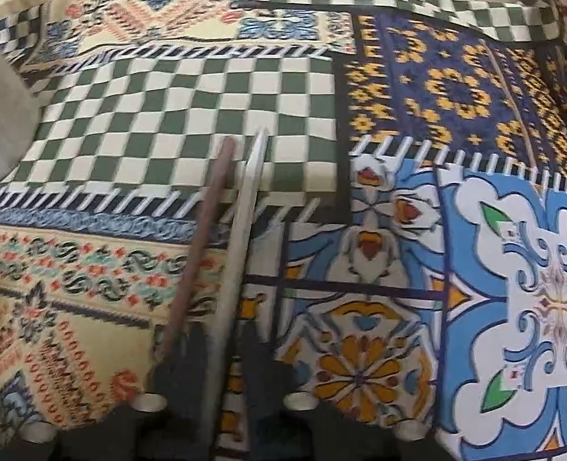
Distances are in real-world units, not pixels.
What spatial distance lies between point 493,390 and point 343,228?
0.093m

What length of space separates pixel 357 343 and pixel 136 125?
14.7 cm

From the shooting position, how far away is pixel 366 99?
0.170 metres

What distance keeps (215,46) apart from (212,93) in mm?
45

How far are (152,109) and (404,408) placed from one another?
18.2cm

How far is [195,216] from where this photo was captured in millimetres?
145

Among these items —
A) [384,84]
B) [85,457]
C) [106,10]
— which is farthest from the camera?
[106,10]

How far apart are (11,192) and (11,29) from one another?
0.649 ft

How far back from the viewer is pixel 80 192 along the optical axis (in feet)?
0.494

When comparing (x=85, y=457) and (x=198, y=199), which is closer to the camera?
(x=85, y=457)

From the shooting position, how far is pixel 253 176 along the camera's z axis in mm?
150

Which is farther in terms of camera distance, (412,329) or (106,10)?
(106,10)

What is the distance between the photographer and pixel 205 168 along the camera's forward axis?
0.155m

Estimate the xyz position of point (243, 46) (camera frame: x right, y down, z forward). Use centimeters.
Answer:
(-2.0, -11.1, 19.2)

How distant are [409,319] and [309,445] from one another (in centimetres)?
7.5

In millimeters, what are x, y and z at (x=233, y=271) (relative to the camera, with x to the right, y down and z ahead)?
(-19, 15, 131)

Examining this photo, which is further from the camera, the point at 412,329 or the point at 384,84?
the point at 384,84

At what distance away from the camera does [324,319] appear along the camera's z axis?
127 millimetres

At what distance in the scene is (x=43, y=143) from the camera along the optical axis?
16.7 cm

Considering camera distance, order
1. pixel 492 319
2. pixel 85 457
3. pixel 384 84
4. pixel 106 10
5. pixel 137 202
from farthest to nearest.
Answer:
pixel 106 10 → pixel 384 84 → pixel 137 202 → pixel 492 319 → pixel 85 457

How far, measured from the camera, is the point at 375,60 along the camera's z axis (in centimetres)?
18.5

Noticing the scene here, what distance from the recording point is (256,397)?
0.262ft

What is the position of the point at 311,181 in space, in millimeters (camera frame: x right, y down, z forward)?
(12, -21, 150)
